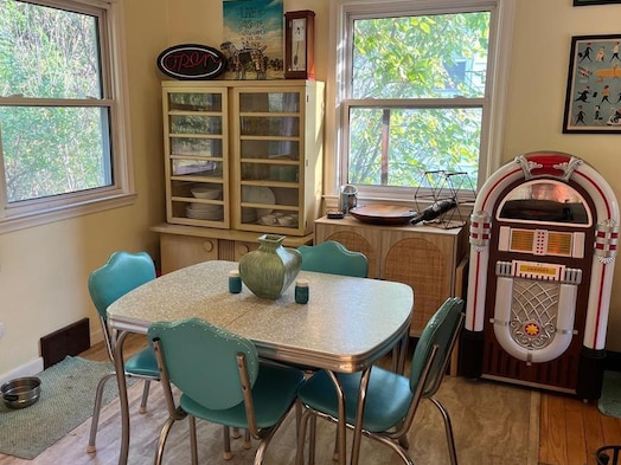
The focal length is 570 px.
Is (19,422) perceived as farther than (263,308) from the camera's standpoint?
Yes

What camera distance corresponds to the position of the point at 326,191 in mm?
3746

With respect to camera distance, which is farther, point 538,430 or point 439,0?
point 439,0

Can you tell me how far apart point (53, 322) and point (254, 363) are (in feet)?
6.56

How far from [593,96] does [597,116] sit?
0.36 feet

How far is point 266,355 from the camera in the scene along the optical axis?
72.1 inches

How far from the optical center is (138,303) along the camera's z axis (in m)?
2.14

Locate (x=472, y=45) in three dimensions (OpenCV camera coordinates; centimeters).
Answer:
(93, -108, 333)

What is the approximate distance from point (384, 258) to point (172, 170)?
1575 millimetres

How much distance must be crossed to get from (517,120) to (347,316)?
1816mm

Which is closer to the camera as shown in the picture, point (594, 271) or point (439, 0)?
point (594, 271)

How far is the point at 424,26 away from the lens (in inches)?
134

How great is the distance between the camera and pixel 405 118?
3.55m

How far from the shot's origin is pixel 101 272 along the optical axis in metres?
2.34

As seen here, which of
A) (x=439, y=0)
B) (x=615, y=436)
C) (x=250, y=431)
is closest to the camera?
(x=250, y=431)

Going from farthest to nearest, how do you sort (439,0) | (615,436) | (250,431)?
(439,0) > (615,436) > (250,431)

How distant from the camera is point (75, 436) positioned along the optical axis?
8.25ft

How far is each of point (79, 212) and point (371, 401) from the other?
7.00 ft

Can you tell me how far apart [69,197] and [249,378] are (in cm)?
206

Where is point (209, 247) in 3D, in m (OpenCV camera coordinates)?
(-0.67, 0.10, 3.75)

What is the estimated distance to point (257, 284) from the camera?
2180 millimetres

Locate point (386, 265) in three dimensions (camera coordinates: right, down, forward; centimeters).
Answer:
(43, 19, 322)

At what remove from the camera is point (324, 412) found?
6.38 ft
